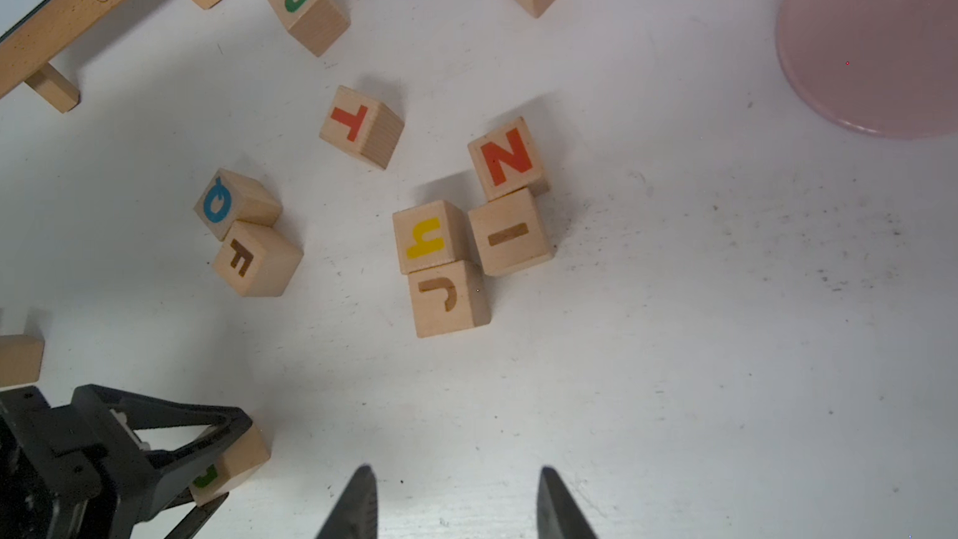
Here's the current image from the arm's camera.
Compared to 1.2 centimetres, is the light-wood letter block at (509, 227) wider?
Yes
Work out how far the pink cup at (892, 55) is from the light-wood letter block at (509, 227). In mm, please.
About 165 millimetres
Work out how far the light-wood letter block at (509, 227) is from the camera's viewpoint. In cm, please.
About 18.9 centimetres
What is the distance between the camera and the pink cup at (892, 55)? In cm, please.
About 16.8 centimetres
